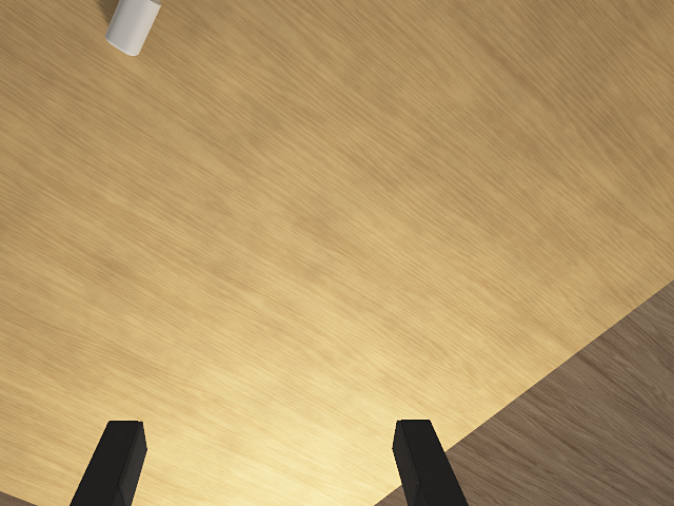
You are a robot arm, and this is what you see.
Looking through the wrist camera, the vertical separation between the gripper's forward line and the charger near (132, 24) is 9.0 cm up.
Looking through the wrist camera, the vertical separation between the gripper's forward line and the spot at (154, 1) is 10.5 cm up.
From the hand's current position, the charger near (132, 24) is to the left.
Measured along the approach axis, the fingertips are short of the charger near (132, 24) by 28.1 cm.
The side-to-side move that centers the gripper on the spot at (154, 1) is 8.1 cm left.
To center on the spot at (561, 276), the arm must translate right.
